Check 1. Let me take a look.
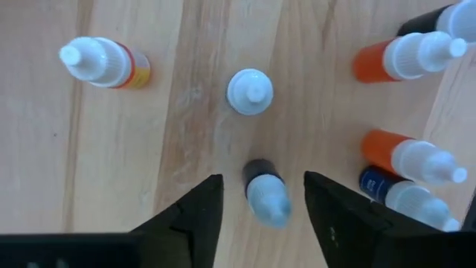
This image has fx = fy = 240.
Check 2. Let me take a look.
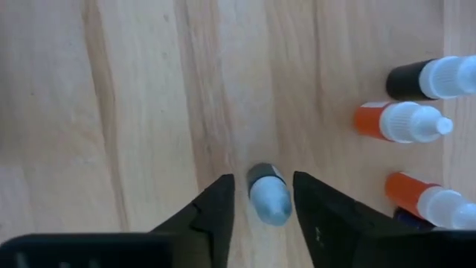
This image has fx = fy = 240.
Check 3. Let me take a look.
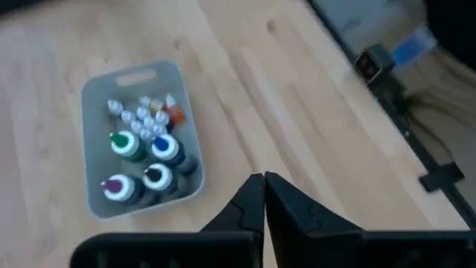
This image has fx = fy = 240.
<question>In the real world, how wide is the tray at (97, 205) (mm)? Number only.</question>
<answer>149</answer>
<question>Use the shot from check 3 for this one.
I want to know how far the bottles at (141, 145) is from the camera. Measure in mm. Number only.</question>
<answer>299</answer>
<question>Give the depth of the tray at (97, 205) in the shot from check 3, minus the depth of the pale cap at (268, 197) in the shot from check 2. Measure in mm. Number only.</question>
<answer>188</answer>
